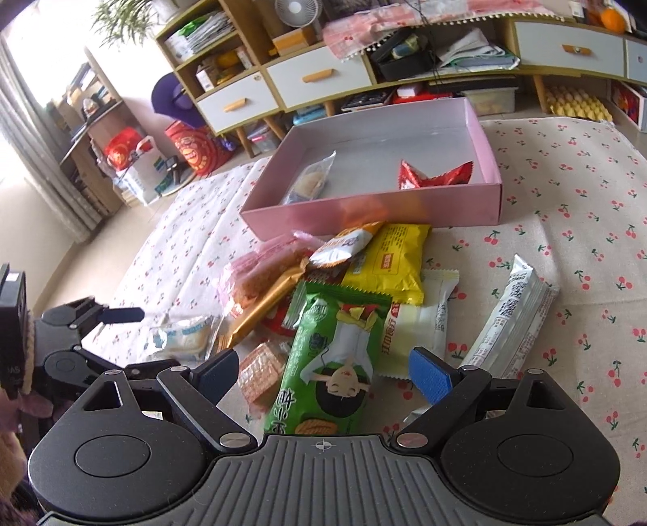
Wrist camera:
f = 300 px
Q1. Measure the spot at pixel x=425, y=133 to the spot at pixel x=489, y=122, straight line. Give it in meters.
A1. 0.095

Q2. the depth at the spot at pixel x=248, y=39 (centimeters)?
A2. 84.3

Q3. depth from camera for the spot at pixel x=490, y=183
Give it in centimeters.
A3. 20.2

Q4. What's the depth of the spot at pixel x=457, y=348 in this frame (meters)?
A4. 0.185

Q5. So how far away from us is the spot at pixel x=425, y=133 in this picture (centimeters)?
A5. 35.4

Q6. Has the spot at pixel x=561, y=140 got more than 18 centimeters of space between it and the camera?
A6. Yes.

